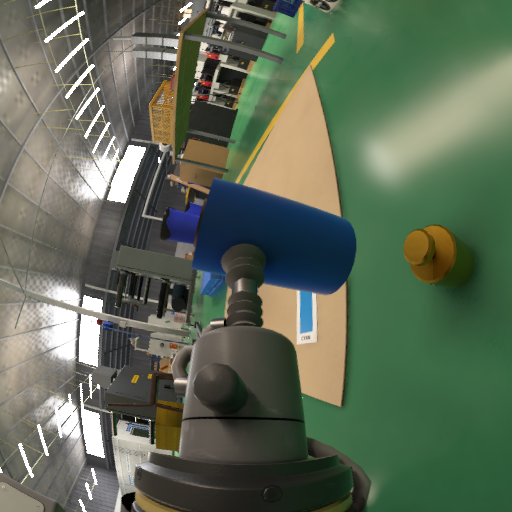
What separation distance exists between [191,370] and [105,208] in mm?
12754

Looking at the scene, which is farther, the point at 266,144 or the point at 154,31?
the point at 154,31

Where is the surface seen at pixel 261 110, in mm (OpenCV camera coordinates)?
(40, -1051, 1395)

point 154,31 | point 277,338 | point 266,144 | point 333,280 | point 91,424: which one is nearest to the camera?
point 277,338

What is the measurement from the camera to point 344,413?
9.73 inches

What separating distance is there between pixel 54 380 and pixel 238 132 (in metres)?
11.22

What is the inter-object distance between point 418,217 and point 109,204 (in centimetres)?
1275.7

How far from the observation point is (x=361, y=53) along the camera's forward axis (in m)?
0.33

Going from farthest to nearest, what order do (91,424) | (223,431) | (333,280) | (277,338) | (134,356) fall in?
(134,356) → (91,424) → (333,280) → (277,338) → (223,431)

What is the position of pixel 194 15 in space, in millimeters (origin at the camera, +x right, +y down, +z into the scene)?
(-3732, -14594, 7650)

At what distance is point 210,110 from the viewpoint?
4408 millimetres

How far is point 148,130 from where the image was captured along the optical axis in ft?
36.29

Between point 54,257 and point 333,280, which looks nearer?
point 333,280

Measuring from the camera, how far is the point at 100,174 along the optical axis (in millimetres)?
8274

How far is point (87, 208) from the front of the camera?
818.1 centimetres

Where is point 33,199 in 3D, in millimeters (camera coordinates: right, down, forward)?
(-6644, -1687, 4228)

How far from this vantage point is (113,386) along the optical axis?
217.2cm

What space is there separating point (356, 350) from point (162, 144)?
5.12 metres

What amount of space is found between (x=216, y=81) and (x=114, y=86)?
497.7 centimetres

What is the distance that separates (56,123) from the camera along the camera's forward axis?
4.09 m

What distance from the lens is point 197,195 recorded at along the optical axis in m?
7.47

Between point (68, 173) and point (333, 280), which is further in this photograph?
point (68, 173)

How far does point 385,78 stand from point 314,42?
664 millimetres
